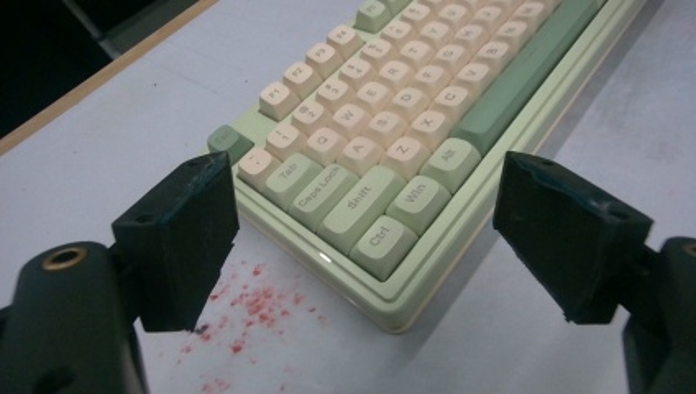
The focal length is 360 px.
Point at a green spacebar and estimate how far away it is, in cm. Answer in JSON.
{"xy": [485, 123], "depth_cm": 15.6}
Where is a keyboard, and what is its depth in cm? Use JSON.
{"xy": [435, 86], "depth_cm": 17.7}
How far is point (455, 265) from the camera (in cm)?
15.1
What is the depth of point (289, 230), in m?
0.156
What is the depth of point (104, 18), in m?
1.335
